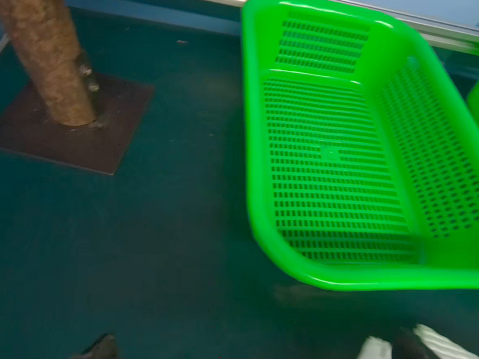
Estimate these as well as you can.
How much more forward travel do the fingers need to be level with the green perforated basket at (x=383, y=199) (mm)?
232 mm.
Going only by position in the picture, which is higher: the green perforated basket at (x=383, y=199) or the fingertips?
The green perforated basket at (x=383, y=199).
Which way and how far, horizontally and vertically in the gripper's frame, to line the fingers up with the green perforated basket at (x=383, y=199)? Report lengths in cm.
16.1 cm to the right, then 9.0 cm down.
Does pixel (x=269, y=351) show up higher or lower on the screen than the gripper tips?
Lower.
